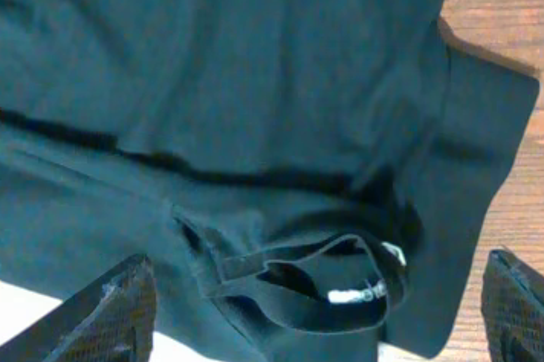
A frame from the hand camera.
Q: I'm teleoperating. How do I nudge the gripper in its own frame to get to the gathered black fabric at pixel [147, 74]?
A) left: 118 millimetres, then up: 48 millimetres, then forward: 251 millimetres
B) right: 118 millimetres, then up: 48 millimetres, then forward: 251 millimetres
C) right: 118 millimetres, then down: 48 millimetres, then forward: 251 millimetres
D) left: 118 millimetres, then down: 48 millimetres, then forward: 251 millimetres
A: D
